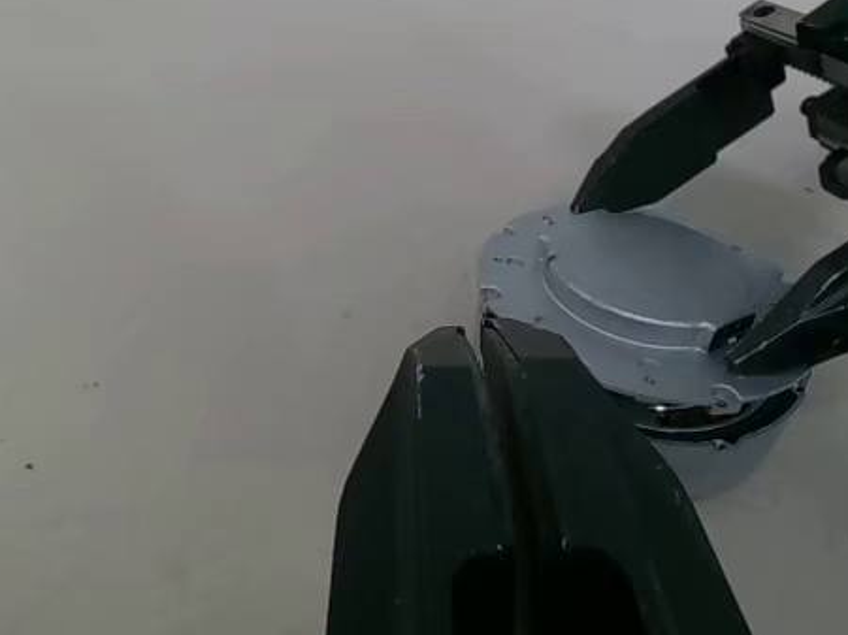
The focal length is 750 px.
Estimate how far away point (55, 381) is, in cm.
19.5
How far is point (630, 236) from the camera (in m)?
0.21
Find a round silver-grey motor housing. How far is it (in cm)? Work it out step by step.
Pixel: (645, 294)
Opposite edges: (542, 211), (780, 420)
Span in the image = sqrt((780 - 542)^2 + (420 - 211)^2) = 317 px
Physical span: about 8.4 cm
Depth = focal length * physical span / span in the image = 750 * 8.4 / 317 = 19.9 cm
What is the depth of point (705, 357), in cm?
17.5
